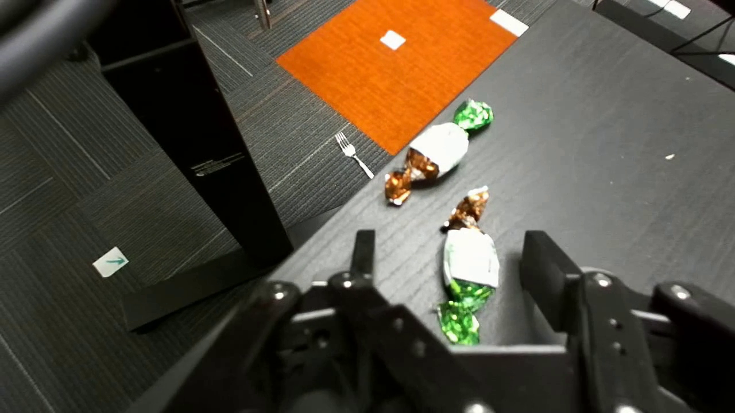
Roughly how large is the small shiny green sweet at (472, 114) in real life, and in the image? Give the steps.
Real size ≈ 1.5 cm
Edge pixels: (461, 104), (484, 126)
Apparent size = √((484 − 461)² + (126 − 104)²) = 32 px
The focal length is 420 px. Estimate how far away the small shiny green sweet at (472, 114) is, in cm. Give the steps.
Depth = focal length × real size ÷ apparent size = 420 × 1.5 ÷ 32 = 19.7 cm
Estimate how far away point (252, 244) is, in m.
0.754
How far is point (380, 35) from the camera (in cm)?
122.8
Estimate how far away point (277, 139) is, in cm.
107.8
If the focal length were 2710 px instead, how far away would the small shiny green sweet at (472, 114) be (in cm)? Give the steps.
Depth = focal length × real size ÷ apparent size = 2710 × 1.5 ÷ 32 = 127.0 cm
